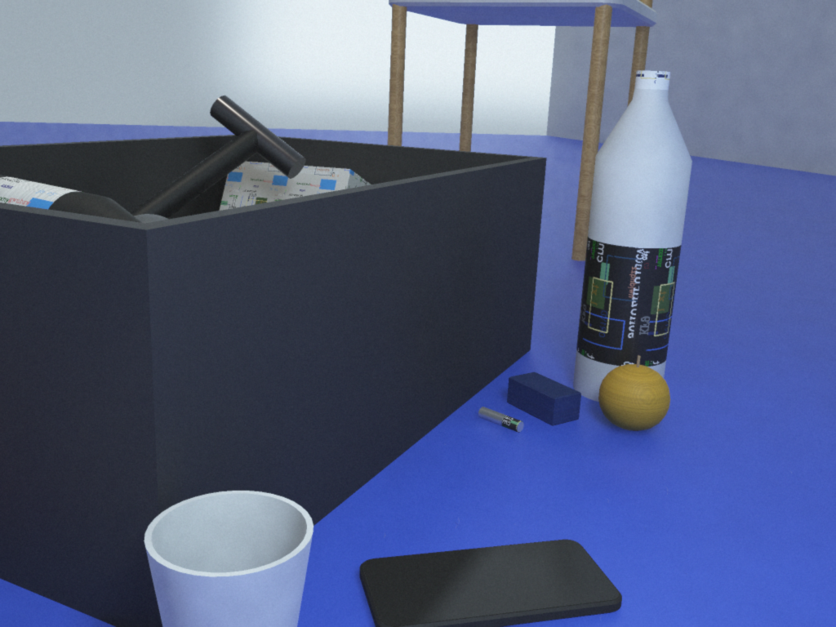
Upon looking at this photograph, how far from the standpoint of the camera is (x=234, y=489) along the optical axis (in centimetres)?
46.4

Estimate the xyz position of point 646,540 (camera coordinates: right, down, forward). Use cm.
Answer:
(15.4, 15.3, 55.4)

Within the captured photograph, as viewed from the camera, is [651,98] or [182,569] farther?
[651,98]

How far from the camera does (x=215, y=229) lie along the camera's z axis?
41.4 cm

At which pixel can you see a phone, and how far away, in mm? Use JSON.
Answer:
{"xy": [487, 586], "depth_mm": 480}

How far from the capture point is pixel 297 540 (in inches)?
15.97

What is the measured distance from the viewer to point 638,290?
76.3 cm

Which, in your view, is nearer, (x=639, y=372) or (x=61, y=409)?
(x=61, y=409)

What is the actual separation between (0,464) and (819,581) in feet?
1.621

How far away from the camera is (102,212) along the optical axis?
580 mm

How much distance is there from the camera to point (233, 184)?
3.174 feet

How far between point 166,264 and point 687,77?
4.483 m

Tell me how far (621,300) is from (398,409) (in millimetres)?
254

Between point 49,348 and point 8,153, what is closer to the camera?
point 49,348

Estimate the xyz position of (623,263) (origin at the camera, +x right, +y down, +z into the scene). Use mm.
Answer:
(190, -46, 760)

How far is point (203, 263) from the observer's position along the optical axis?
41.0 cm

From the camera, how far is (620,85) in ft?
16.325

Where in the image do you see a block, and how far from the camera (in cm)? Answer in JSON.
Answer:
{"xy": [544, 398], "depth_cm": 74.1}

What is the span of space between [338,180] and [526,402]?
333 mm
